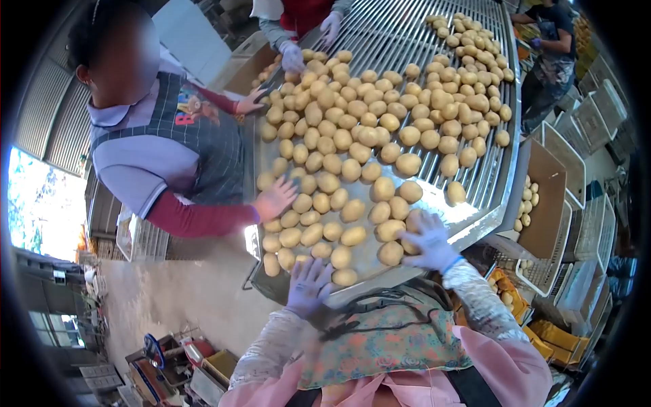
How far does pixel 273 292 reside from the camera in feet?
2.496

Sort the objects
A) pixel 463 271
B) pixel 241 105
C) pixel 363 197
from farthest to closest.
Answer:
pixel 241 105 > pixel 363 197 > pixel 463 271

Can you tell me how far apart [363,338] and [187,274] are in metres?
1.807

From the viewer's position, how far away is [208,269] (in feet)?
4.638

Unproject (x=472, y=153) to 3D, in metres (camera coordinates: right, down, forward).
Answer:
(0.439, -0.134, 0.502)

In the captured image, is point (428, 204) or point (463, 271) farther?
point (428, 204)

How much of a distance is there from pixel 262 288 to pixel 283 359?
1.435 ft

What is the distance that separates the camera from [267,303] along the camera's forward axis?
1331 mm

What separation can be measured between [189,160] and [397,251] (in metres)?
0.592

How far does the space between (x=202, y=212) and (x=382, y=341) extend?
46.5cm

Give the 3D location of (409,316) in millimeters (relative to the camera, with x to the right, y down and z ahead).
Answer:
(149, 210, 305)

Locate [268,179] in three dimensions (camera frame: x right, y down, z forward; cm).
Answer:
(-18.8, -6.2, 67.2)

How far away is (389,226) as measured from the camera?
1.794ft

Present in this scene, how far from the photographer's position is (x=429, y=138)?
0.557 m

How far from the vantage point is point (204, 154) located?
0.480 m

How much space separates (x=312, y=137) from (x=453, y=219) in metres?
0.515

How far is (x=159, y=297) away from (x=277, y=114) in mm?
2281

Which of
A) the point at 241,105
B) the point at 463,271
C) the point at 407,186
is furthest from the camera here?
the point at 241,105

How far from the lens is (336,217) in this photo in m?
0.648

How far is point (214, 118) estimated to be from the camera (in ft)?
1.664

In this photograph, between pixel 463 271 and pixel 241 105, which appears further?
pixel 241 105

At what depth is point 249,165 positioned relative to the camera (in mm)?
698

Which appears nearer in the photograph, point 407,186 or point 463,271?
point 463,271
